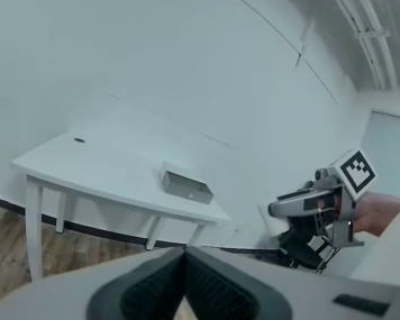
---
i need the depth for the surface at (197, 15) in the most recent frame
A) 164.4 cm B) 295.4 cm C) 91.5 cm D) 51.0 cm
C)
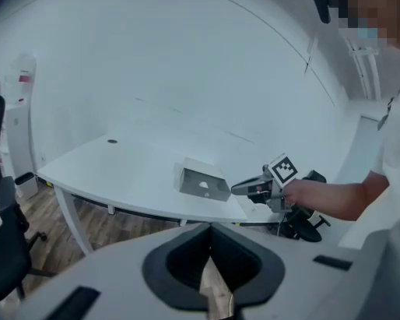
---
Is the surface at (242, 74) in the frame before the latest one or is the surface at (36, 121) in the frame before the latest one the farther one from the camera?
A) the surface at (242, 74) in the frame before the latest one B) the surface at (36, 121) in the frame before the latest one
A)
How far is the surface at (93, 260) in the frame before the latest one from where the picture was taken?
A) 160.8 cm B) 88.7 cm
B)
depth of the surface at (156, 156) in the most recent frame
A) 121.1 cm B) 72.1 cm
B)
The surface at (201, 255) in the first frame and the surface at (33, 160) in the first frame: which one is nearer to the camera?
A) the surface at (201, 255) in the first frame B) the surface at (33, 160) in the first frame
A)
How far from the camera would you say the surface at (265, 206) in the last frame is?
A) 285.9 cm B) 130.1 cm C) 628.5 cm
B)
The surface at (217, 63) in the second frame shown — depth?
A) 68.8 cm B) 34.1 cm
A)
